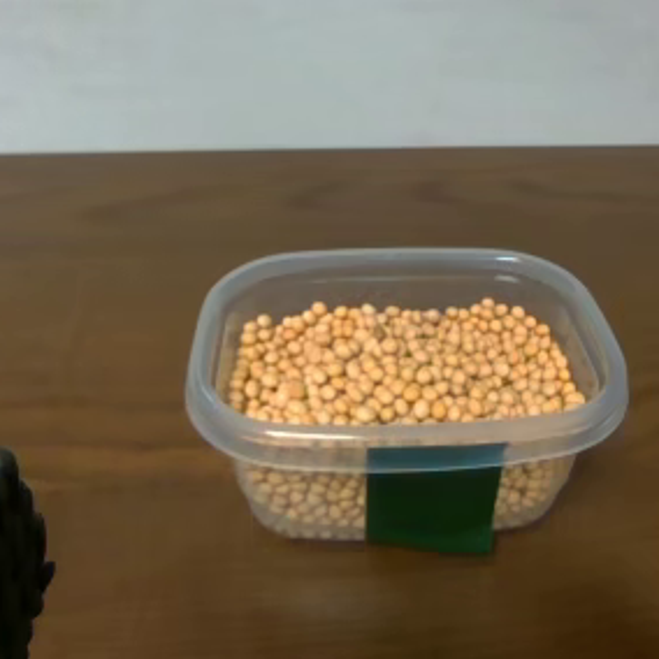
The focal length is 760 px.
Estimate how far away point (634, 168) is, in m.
0.599
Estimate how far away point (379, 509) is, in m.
0.272
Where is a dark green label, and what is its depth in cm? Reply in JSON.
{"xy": [430, 509], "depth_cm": 27.4}
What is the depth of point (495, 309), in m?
0.333
